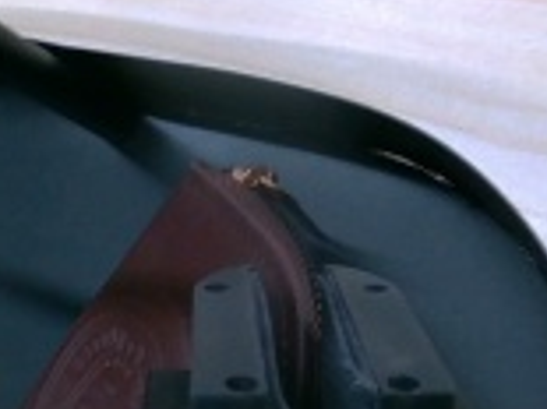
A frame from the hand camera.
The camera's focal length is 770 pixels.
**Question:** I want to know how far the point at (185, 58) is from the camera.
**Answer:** 22.2 cm

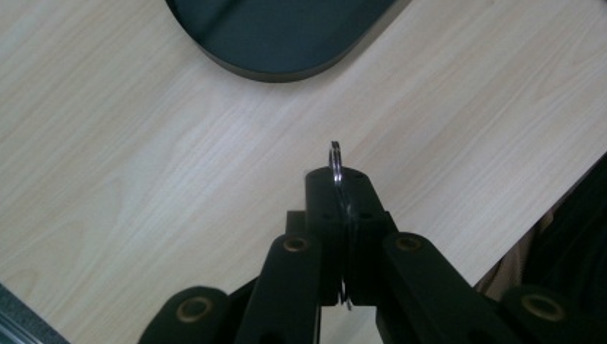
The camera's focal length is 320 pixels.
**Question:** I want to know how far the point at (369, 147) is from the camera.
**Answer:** 24.0 cm

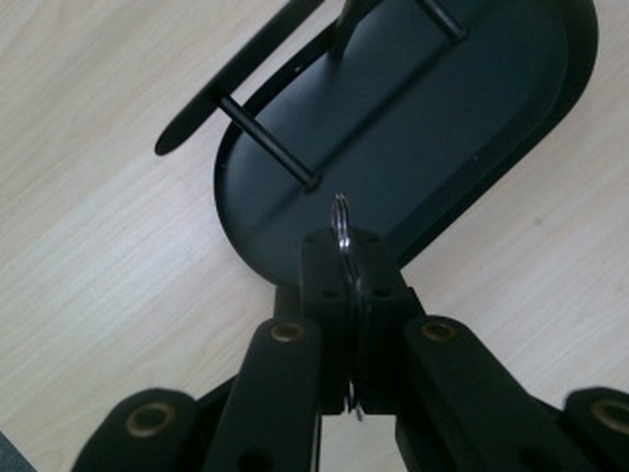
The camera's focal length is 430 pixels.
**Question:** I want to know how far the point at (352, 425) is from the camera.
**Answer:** 32.2 cm

